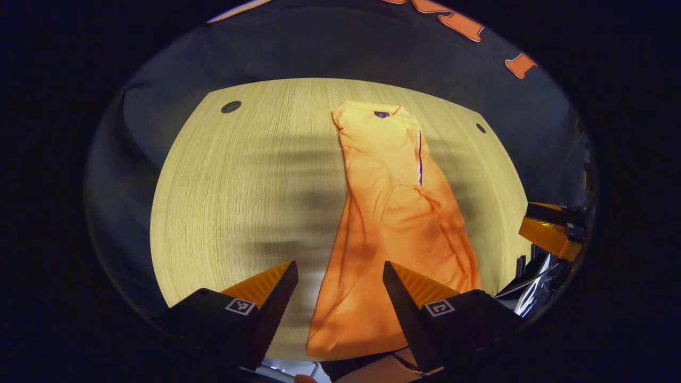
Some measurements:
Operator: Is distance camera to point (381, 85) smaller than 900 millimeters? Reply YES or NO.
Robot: YES
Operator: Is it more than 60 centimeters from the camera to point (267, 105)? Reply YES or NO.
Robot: NO
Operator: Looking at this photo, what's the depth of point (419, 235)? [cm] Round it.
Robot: approx. 25 centimeters
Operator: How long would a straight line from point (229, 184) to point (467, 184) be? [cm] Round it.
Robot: approx. 49 centimeters
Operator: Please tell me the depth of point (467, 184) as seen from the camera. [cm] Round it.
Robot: approx. 32 centimeters
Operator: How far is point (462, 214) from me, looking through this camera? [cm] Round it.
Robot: approx. 28 centimeters
